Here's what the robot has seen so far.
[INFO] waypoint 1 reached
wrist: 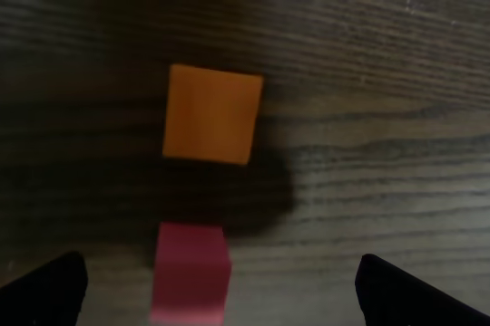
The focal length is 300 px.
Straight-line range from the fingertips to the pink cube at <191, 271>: 1 centimetre.
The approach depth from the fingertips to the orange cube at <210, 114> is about 1 centimetre.
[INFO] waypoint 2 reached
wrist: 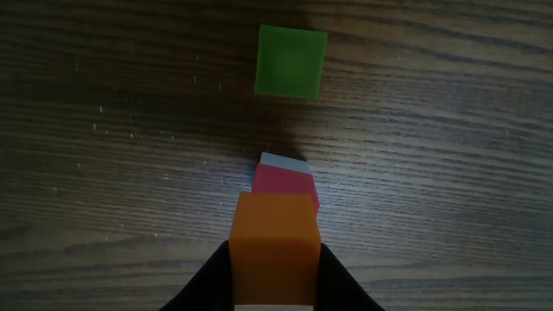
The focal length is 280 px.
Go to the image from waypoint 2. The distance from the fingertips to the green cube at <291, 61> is 7 centimetres.
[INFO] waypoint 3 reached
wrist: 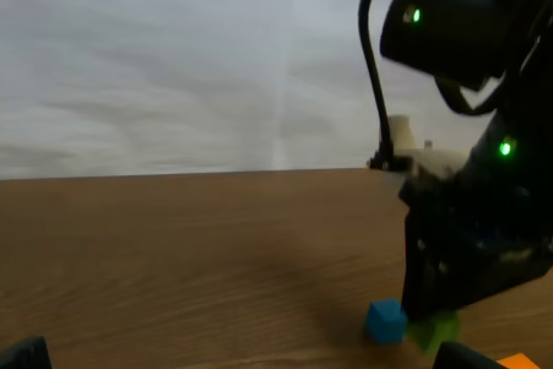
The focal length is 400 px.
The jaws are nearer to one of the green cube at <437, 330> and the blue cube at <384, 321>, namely the green cube.
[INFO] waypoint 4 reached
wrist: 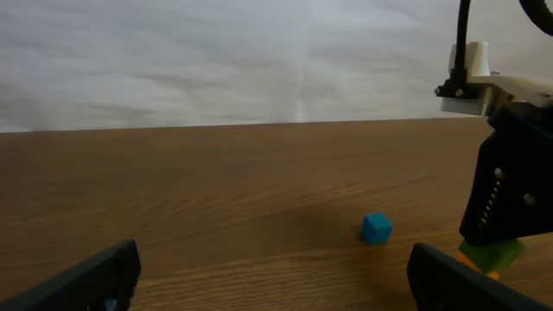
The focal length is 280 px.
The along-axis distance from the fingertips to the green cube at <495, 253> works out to 9 centimetres.
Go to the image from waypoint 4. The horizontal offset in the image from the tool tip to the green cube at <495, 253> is 16 centimetres to the right.
